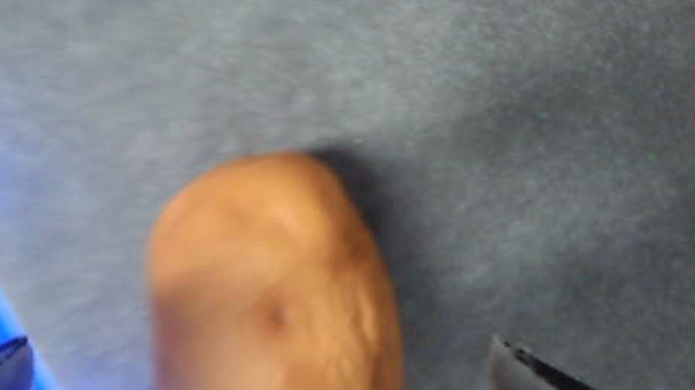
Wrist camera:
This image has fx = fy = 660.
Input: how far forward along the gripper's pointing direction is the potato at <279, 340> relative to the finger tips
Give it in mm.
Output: around 6 millimeters
